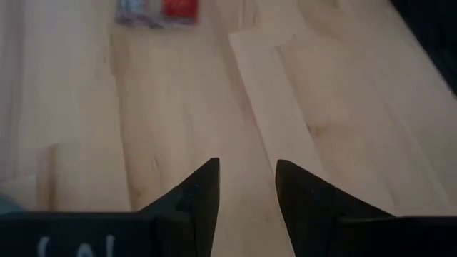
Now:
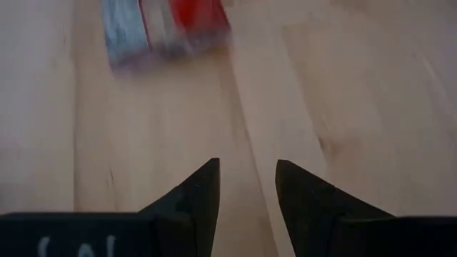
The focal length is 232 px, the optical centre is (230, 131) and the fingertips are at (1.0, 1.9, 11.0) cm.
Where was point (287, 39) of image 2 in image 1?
[279, 56]
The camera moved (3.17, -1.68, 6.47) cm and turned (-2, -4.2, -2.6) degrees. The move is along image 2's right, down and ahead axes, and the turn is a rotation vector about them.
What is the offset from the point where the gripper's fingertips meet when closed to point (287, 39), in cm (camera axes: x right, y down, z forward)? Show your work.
Match in image 1: (279, 56)
Lens distortion: small
Without the rotation = (279, 56) rotated by (2, 4.2, 2.6) degrees = (301, 48)
Disparity in x = 301 − 287 = 14 px
Pixels from centre = 301 − 230 = 71 px
Depth = (focal length × move right − pixels from centre × move ahead) / disparity = (232 × 3.17 − 71 × 6.47) / 14 = (735.44 − 459.37) / 14 = 276.07 / 14 = 19.7 cm
Right of the camera = (x − centre x) × depth / focal length = (287 − 230) × 19.7 / 232 = 4.8 cm
Down from the camera = (y − centre y) × depth / focal length = (39 − 131) × 19.7 / 232 = -7.8 cm
Offset = (right, down, depth) − fingertips = (4.8, -7.8, 19.7) − (1.0, 1.9, 11.0) = (3.8, -9.7, 8.7) cm
Is that point where the fingertips would close? no
